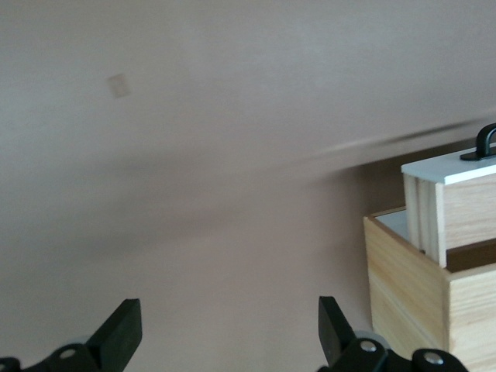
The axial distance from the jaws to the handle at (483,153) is 19.1 centimeters.
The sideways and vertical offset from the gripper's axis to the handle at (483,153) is 28.1 centimeters right and 8.8 centimeters up.
